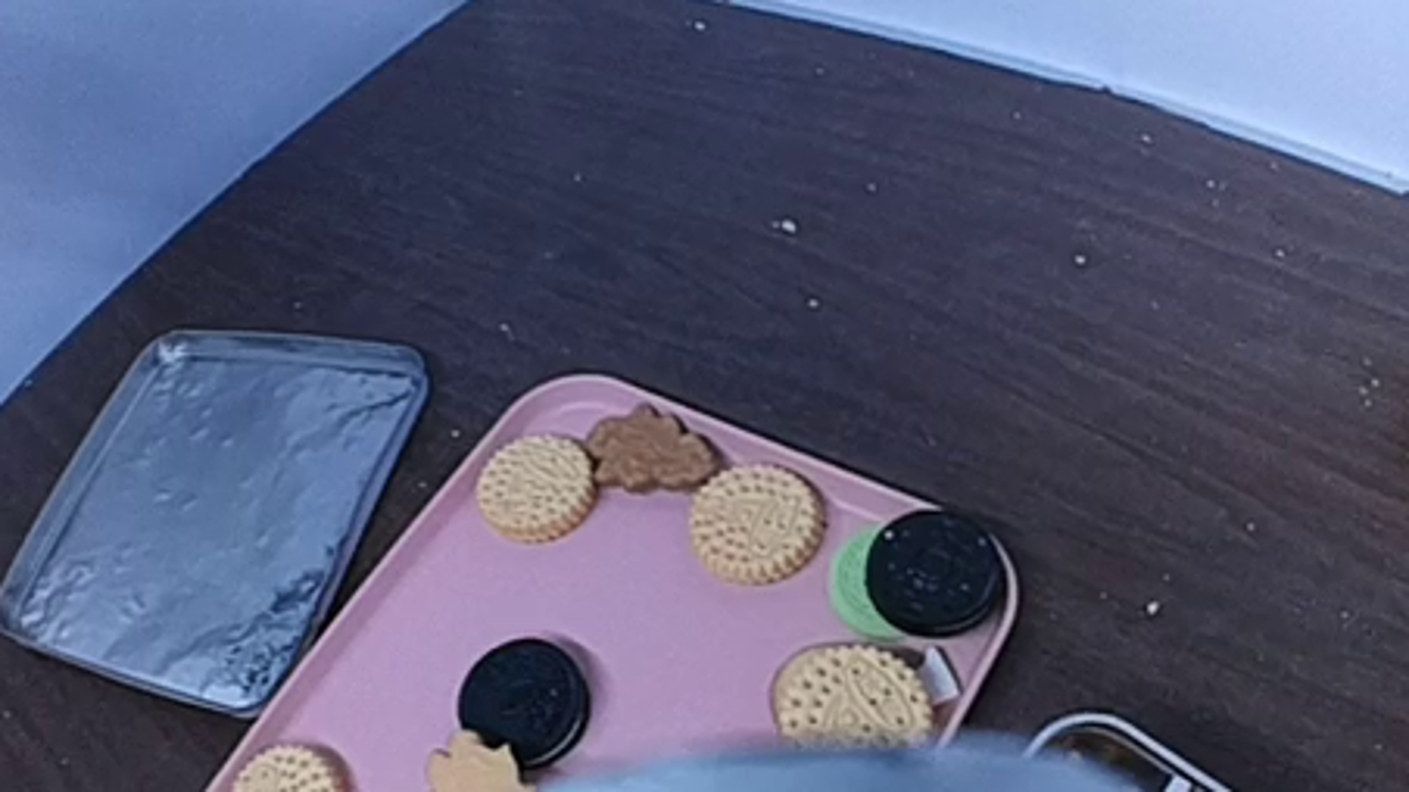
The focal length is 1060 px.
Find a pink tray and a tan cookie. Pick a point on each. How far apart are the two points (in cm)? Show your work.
Pink tray: pixel (681, 650), depth: about 36.0 cm
Tan cookie: pixel (755, 519), depth: about 37.9 cm
Gap in the image plane: about 5.1 cm
Depth gap = 37.9 - 36.0 = 1.9 cm
Total distance = sqrt(gap in the image plane^2 + depth gap^2) = sqrt(5.1^2 + 1.9^2) = 5.4 cm
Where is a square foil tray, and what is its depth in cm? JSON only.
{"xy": [188, 550], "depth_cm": 40.0}
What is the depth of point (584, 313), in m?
0.471
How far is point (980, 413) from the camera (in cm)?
42.0
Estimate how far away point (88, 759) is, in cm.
34.1
